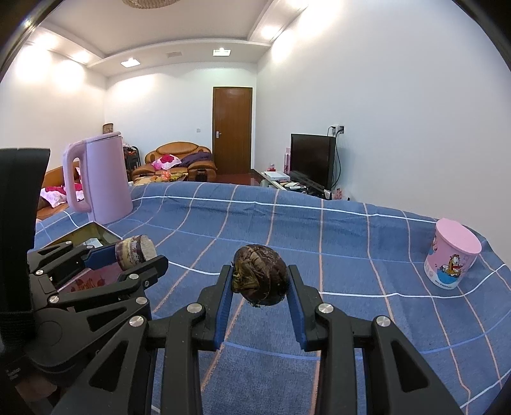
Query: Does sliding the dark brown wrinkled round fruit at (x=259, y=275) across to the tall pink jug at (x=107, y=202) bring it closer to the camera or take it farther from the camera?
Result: Farther.
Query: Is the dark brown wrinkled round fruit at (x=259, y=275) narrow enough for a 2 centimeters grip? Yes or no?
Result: No.
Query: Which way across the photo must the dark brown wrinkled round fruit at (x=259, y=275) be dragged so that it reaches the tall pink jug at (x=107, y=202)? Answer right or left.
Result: Left.
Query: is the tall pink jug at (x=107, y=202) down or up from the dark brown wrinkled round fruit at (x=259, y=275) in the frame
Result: Up.
